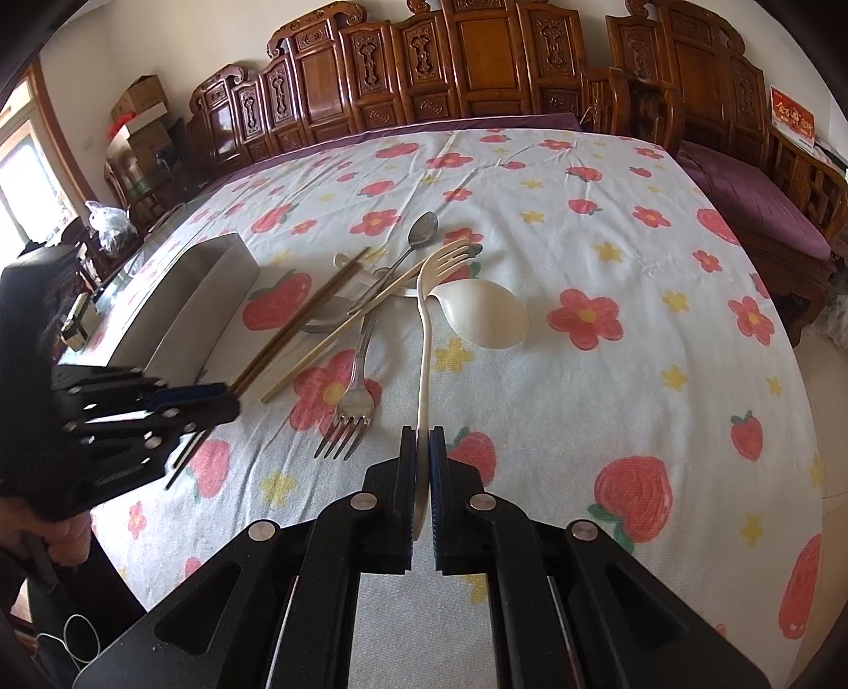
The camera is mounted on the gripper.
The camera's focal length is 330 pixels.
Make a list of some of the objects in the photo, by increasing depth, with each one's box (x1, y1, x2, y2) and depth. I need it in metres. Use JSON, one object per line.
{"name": "white plastic spoon", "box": [429, 279, 529, 349], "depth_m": 0.199}
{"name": "silver metal fork", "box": [314, 308, 379, 461], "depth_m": 0.199}
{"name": "silver metal spoon", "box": [302, 295, 352, 334], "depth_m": 0.258}
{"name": "silver metal spoon", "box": [348, 211, 438, 315], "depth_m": 0.293}

